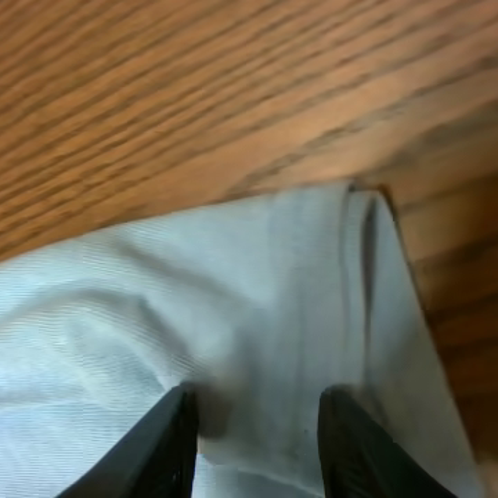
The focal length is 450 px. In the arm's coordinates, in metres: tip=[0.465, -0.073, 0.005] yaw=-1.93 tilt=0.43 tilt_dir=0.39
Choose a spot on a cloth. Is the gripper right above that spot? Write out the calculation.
Cloth: pixel (242, 296)
Going straight down, the gripper lands at: (266, 395)
Gap right in the image ≈ -0.006 m
Gap up in the image ≈ 0.022 m
Image right, in the arm's axes = (cos(yaw), sin(yaw)) = (cos(-1.93), sin(-1.93)) = (-0.352, -0.936)
Image up, in the arm's axes = (-sin(yaw), cos(yaw)) = (0.936, -0.352)
Move = gap right × image right + gap up × image up = -0.006 × (-0.352, -0.936) + 0.022 × (0.936, -0.352) = (0.023, -0.002) m
Goal = tip + move = (0.465, -0.073) + (0.023, -0.002) = (0.488, -0.075) m
Length of the move = √(0.023² + (-0.002)²) = 0.023 m
Lined up (within 0.02 m)? 0.023 ≥ 0.02, so no
